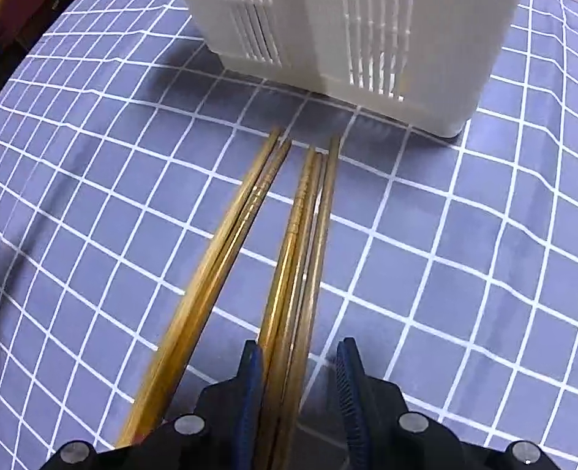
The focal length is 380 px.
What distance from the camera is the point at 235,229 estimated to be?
160mm

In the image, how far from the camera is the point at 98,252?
0.173 meters

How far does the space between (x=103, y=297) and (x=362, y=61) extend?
0.157 meters

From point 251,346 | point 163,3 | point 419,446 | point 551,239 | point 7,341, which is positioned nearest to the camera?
point 419,446

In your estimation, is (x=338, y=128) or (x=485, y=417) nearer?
(x=485, y=417)

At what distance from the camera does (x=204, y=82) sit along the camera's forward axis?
195mm

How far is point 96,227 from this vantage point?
0.585 ft

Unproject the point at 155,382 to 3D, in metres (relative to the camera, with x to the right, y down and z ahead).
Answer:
(-0.057, 0.061, 0.143)

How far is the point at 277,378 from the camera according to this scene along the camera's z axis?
0.138m

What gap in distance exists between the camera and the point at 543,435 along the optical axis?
113 millimetres

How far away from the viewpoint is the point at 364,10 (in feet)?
0.363

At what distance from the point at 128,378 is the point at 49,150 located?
0.513 ft

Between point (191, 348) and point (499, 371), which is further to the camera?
point (191, 348)

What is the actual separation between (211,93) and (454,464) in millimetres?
194

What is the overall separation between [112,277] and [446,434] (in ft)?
0.514

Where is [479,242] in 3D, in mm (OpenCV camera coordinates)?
(79, 2, 142)

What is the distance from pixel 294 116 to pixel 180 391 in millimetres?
136

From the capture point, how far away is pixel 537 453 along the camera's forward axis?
0.059m

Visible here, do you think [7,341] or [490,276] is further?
[7,341]

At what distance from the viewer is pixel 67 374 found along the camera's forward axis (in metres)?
0.156

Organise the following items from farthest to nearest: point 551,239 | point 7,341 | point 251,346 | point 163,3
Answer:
point 163,3 > point 7,341 > point 551,239 > point 251,346

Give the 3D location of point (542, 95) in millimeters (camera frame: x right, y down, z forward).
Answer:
(134, -77, 158)

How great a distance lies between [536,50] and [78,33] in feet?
1.103
